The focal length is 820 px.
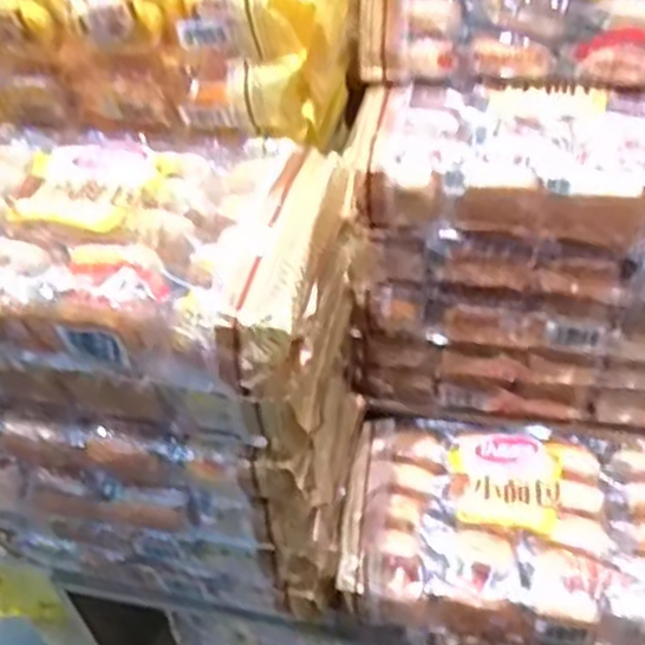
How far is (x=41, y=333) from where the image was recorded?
0.56m

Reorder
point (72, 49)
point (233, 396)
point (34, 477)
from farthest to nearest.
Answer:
point (34, 477)
point (72, 49)
point (233, 396)

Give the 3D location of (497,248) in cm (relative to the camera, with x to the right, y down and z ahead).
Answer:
(14.4, -6.1, 67.7)

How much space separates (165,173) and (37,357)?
0.540 ft

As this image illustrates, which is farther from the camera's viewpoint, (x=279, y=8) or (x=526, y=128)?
(x=526, y=128)

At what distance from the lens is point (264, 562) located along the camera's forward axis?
2.379 ft

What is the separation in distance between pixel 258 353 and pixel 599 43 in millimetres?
378

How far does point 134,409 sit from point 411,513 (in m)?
0.32

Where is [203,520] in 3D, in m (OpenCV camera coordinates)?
(-0.098, 0.162, 0.681)

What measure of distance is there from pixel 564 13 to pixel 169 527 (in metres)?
0.53

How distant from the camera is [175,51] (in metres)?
0.63

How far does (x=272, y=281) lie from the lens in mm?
519

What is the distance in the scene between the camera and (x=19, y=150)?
64.2 cm

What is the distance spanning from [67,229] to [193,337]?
135 millimetres

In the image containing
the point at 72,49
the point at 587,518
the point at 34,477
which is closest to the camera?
the point at 72,49

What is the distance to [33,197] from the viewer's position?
595 mm

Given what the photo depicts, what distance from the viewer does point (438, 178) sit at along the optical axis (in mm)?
649

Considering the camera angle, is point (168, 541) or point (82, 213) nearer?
point (82, 213)

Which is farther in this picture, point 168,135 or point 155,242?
point 168,135

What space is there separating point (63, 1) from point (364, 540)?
0.53m

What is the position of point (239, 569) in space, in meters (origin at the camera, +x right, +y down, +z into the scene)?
(-0.074, 0.218, 0.734)

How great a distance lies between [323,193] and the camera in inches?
22.52

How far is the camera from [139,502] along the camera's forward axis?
680mm
